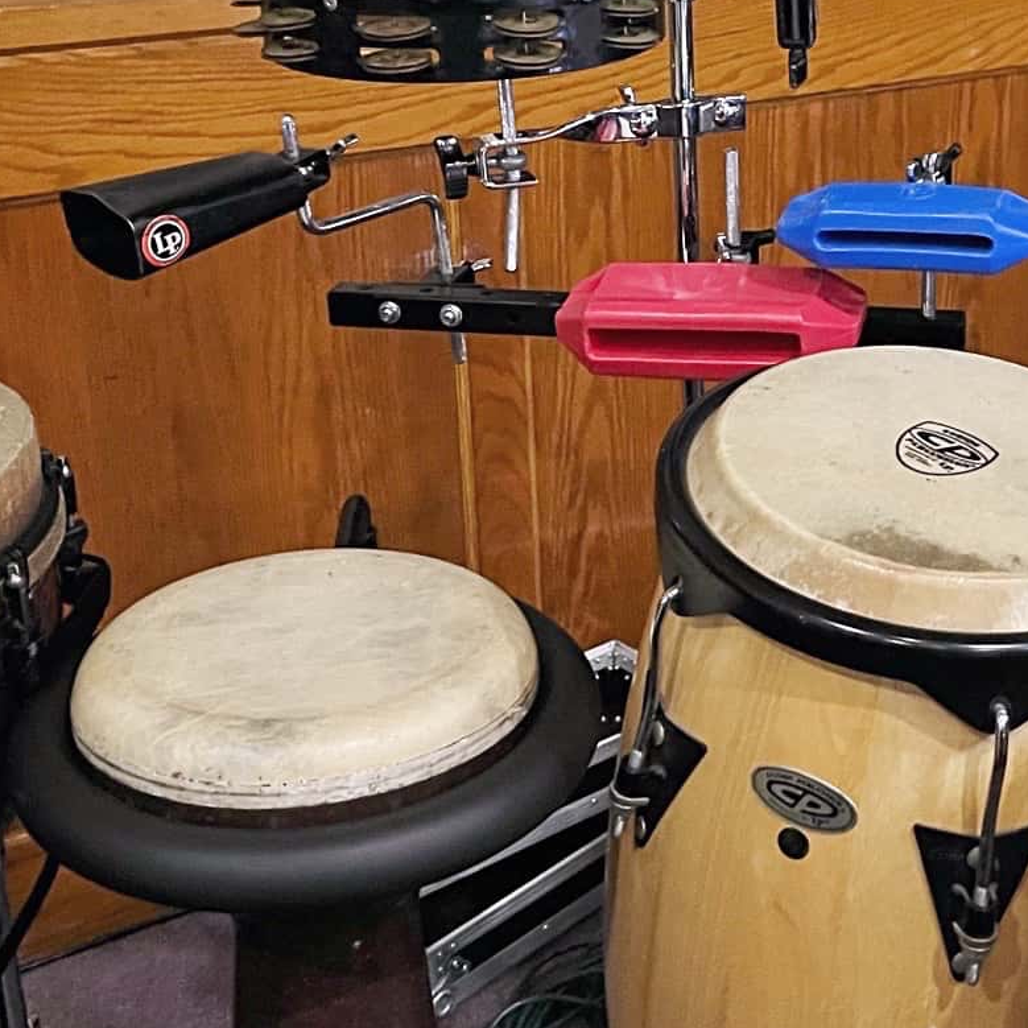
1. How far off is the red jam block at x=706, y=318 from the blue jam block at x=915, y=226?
0.12 m
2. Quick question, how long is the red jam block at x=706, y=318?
0.16 m
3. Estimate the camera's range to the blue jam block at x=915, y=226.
1.25 m
